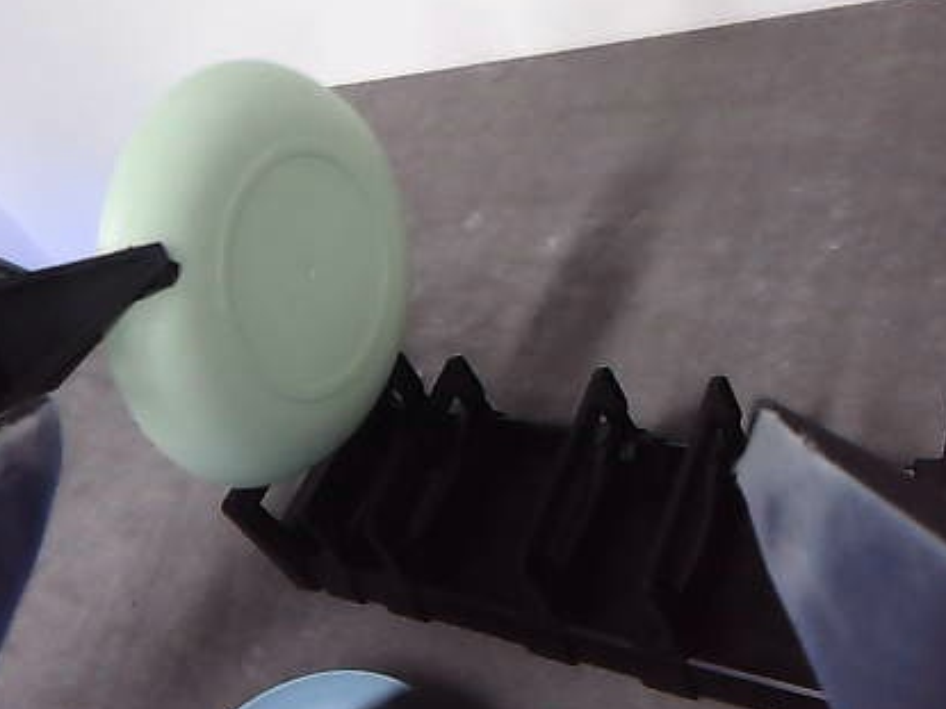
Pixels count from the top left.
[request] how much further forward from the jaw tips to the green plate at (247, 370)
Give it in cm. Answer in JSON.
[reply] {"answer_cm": 25.0}
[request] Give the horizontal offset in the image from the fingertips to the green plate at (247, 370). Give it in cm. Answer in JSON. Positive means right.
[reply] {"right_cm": -6.3}
